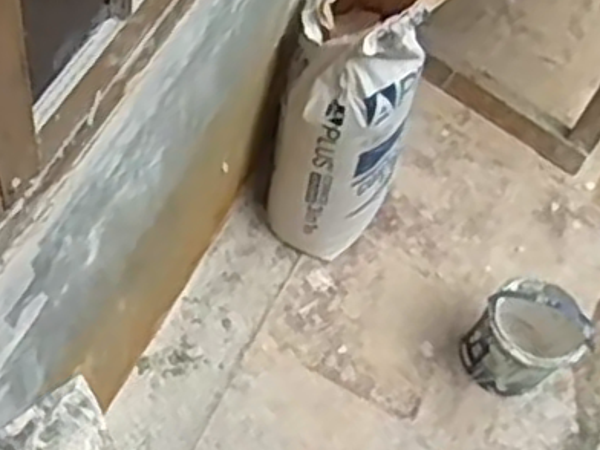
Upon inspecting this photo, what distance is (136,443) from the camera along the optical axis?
1.465m

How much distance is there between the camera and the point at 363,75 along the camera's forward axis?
138.6 cm

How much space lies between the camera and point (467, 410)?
1.638m

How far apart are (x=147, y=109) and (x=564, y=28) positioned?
4.616 feet

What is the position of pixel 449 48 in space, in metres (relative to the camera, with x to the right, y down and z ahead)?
(0.298, -0.368, 2.007)

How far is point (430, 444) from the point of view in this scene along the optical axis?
1584 millimetres

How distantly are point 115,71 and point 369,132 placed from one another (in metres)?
0.671

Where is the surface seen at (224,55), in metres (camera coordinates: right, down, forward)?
(-0.098, -0.210, 1.145)

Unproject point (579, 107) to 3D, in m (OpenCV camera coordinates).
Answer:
(0.568, -0.243, 2.053)

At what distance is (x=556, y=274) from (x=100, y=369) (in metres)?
0.937

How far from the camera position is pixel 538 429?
164.9 cm

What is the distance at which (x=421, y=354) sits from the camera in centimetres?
166.5

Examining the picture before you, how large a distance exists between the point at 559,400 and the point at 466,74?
0.679 meters

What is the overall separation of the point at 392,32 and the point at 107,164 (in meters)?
0.561

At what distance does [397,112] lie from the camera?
4.752ft

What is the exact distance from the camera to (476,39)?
2056 millimetres

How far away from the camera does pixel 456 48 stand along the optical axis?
2.024 meters
